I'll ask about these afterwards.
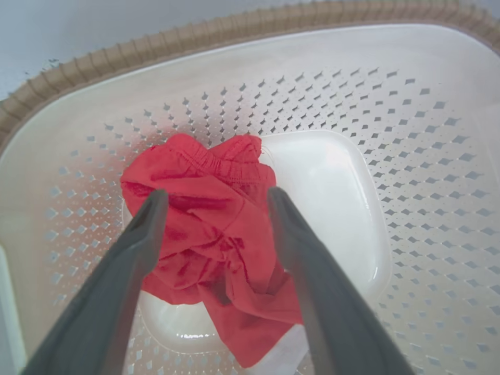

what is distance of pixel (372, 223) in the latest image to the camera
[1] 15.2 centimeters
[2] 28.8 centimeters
[2]
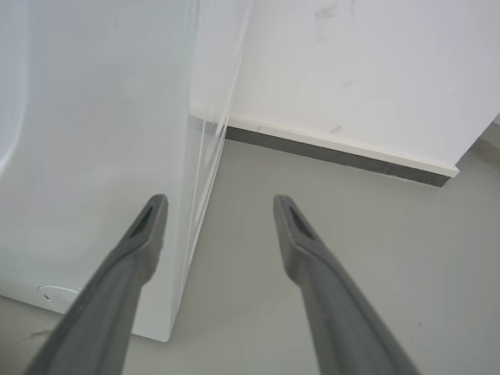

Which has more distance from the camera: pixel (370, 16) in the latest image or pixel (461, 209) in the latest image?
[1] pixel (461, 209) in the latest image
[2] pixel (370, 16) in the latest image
[1]
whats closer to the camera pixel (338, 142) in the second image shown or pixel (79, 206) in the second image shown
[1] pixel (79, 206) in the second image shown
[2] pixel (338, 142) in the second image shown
[1]
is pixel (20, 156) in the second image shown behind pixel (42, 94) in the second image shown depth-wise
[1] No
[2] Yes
[2]
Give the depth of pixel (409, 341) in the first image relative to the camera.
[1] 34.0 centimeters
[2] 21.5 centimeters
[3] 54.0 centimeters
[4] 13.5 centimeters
[2]
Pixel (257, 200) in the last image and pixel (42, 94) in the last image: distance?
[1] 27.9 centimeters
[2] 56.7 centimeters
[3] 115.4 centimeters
[2]
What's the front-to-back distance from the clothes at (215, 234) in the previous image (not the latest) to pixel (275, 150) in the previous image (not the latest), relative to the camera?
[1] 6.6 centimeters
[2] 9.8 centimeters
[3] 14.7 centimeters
[2]
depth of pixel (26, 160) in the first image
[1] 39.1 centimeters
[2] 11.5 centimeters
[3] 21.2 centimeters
[2]
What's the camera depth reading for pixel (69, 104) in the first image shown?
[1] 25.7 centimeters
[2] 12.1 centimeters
[2]
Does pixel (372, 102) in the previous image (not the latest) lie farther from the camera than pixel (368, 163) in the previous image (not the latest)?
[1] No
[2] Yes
[1]
